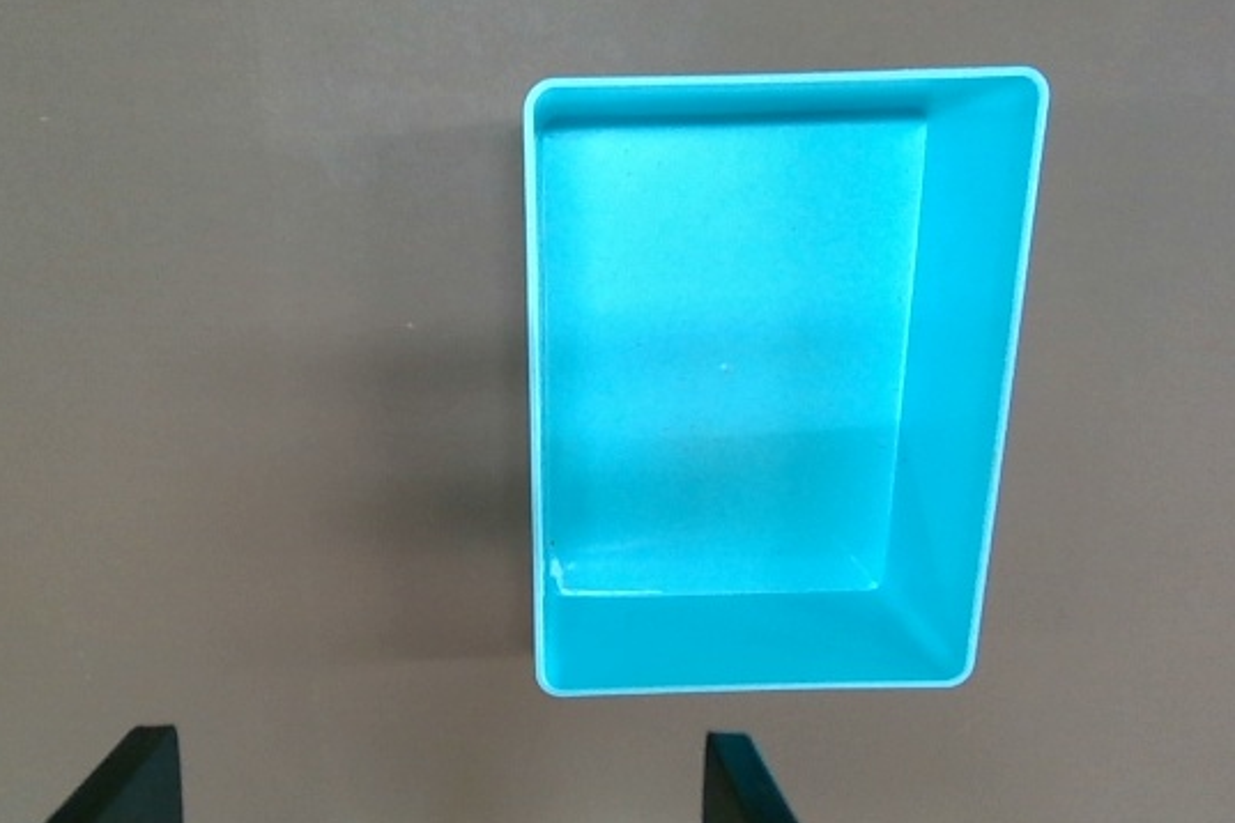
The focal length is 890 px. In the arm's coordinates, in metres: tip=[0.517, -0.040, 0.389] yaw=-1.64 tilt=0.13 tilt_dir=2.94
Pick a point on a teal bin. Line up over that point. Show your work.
Teal bin: pixel (776, 260)
Going straight down, the gripper lands at: (495, 374)
Gap right in the picture ≈ 0.166 m
Gap up in the picture ≈ 0.067 m
Picture right, in the arm's axes = (cos(yaw), sin(yaw)) = (cos(-1.64), sin(-1.64)) = (-0.069, -0.998)
Picture up, in the arm's axes = (-sin(yaw), cos(yaw)) = (0.998, -0.069)
Move = gap right × picture right + gap up × picture up = 0.166 × (-0.069, -0.998) + 0.067 × (0.998, -0.069) = (0.055, -0.170) m
Goal = tip + move = (0.517, -0.040) + (0.055, -0.170) = (0.572, -0.210) m
Distance to move = √(0.055² + (-0.170)²) = 0.179 m
Lined up before moving (within 0.02 m)? 0.179 ≥ 0.02, so no
